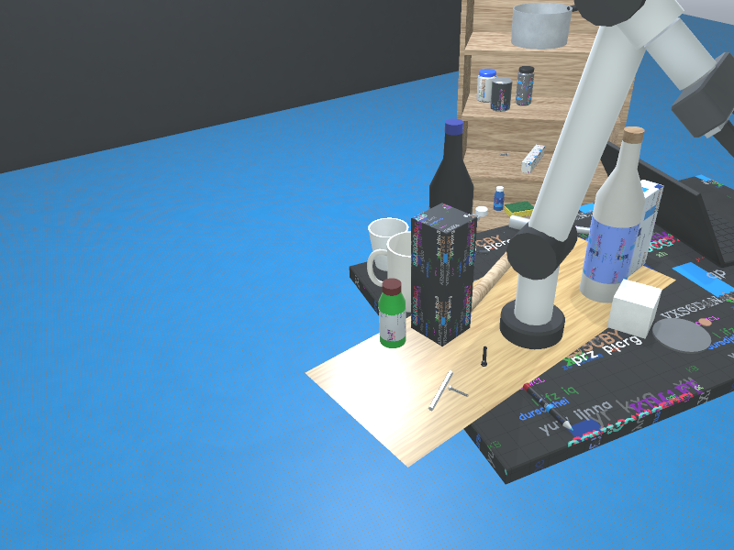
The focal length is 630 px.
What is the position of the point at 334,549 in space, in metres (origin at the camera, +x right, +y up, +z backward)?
(-0.074, -0.623, -1.433)

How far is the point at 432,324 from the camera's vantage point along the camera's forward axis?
3.334 ft

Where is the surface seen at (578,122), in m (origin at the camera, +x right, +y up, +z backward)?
(0.269, 0.195, -0.805)

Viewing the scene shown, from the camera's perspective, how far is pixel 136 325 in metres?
2.163

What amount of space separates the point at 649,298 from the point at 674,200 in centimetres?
25.4

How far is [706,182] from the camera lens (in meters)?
1.479

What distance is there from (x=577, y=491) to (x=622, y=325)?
2.235 feet

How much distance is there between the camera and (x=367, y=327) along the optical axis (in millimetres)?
2106

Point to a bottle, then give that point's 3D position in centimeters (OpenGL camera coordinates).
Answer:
[392,314], at (3.9, -6.2, -98.5)

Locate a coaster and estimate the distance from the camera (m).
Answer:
[682,335], 1.016 m

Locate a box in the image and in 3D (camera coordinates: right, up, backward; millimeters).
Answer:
(442, 272), at (113, 3, -945)

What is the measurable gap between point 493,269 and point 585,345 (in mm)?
224

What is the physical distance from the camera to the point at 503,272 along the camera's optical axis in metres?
1.167

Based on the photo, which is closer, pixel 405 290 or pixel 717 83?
pixel 717 83

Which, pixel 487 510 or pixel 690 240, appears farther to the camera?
pixel 487 510

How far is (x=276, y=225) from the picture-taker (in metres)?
2.727

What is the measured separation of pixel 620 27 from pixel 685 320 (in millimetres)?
543

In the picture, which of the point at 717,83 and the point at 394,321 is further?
the point at 394,321

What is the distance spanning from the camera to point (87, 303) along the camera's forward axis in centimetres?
228.4

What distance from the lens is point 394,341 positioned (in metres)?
1.014
